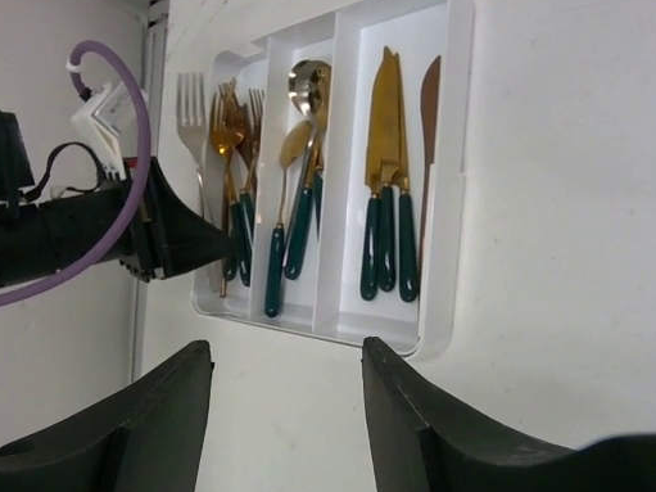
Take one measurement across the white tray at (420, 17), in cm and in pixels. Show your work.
Physical size ≈ 26.9 cm
Edge pixels: (321, 336), (347, 5)
Size in the image = sqrt((347 - 321)^2 + (336 - 5)^2) = 332 px
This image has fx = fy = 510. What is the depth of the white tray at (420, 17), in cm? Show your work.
Distance = focal length * physical size / size in the image = 510 * 26.9 / 332 = 41.3 cm
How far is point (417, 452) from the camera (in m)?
0.073
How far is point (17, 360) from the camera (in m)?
0.680
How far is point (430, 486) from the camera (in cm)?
6.6
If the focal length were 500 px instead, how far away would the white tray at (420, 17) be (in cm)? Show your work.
Distance = focal length * physical size / size in the image = 500 * 26.9 / 332 = 40.5 cm
